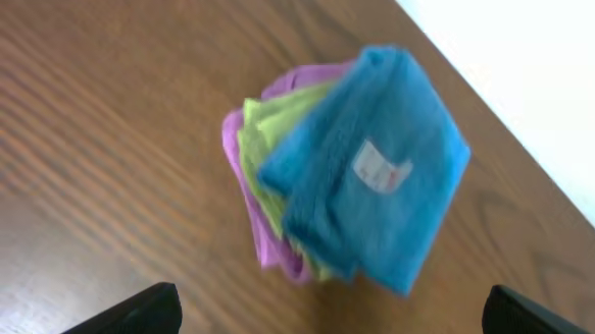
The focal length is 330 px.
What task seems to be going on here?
Folding and stacking cloths

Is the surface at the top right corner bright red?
No, the area at the top right corner is white or pale grey.

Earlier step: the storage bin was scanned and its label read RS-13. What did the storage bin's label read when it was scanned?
The storage bin's label read RS-13.

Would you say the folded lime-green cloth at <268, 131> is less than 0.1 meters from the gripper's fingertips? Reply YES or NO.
NO

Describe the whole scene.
A small stack of folded cloths in blue, lime green and purple sits on a brown wood-grain surface. A pale area fills the top right corner, and dark gripper tips show at the two lower corners. The picture is rather blurry.

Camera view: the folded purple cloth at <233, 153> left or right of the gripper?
left

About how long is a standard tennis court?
About 24 metres

